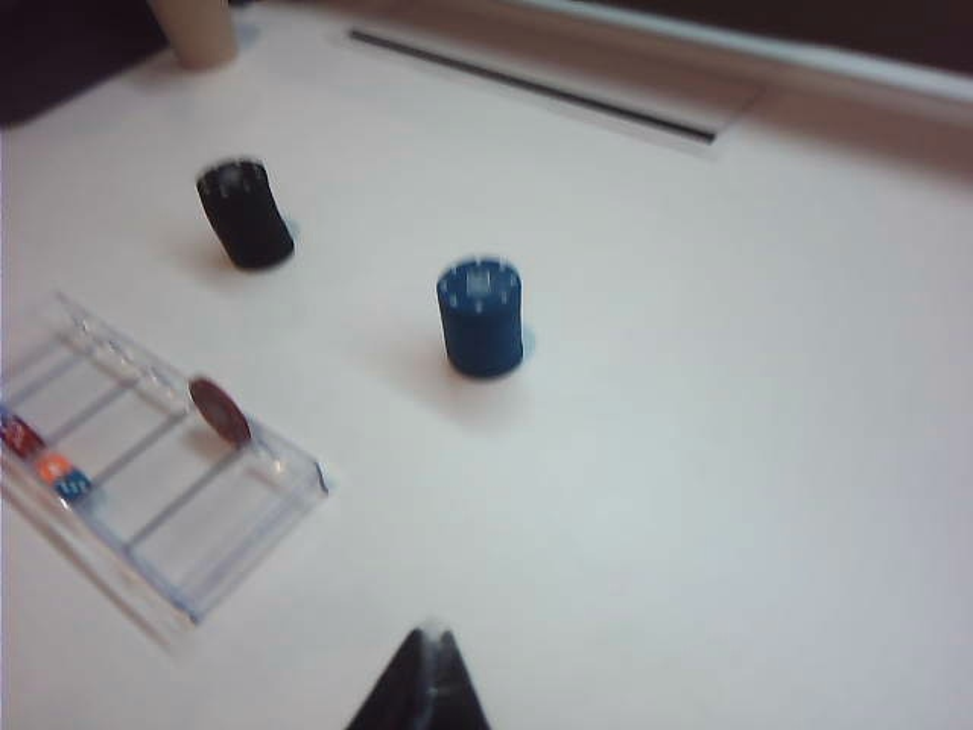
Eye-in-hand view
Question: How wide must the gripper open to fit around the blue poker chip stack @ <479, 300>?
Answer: About 3.5 cm

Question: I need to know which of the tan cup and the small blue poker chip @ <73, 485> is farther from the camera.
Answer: The tan cup

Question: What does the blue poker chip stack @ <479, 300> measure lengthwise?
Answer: About 5.7 cm

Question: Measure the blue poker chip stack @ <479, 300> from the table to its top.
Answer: About 5.4 cm

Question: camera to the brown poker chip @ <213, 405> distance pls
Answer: About 31.8 cm

